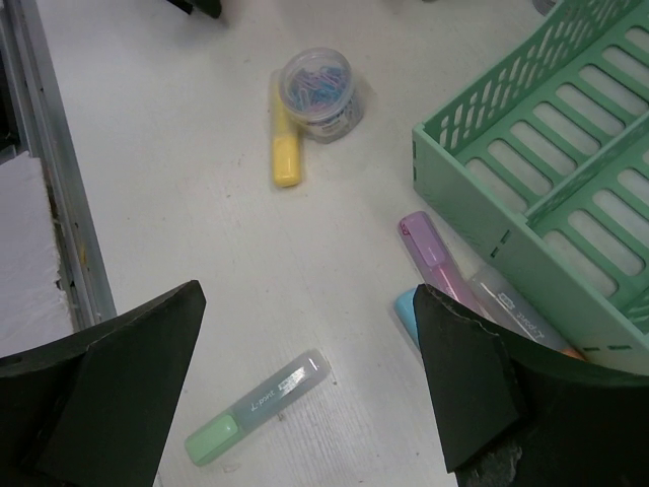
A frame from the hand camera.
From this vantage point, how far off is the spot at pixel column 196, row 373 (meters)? Roughly 0.318 meters.
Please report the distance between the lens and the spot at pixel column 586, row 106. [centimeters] Around 30.5 centimeters.
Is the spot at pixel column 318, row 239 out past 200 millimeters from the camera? Yes
